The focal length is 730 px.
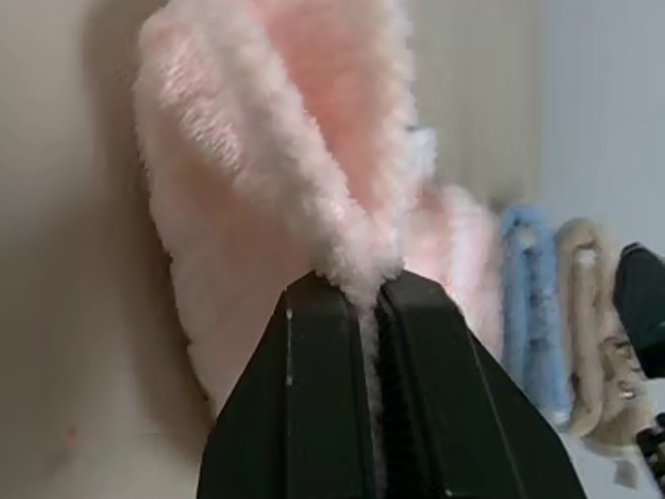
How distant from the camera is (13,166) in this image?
0.104 metres

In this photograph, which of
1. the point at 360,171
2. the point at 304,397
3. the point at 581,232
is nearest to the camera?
the point at 304,397

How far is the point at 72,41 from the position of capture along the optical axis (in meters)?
0.117

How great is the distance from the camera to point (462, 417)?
0.225ft

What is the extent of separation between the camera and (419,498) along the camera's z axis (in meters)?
0.064

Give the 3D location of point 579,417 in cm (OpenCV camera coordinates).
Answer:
(15.3, 10.5, 46.6)

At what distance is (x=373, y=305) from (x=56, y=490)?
60 millimetres

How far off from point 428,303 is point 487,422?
0.017 metres

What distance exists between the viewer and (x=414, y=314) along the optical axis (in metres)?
0.080

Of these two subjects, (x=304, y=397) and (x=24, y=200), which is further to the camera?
(x=24, y=200)

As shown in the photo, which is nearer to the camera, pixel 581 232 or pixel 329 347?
pixel 329 347

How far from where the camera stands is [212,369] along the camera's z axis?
132 mm

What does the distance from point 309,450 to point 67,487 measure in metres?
0.062

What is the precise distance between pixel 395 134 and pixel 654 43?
0.870m

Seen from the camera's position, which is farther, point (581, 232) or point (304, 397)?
point (581, 232)

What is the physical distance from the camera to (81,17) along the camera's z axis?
11.9cm

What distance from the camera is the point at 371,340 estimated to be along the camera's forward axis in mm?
83

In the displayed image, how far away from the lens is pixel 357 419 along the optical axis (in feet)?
0.223

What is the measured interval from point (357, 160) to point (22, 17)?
56 millimetres

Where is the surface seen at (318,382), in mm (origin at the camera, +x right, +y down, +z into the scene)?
(-1, 13, 71)

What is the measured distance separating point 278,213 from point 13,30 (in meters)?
0.051

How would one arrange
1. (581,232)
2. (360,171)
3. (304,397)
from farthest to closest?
(581,232)
(360,171)
(304,397)

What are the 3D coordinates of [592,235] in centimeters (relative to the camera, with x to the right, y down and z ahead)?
(16.9, -0.9, 48.6)
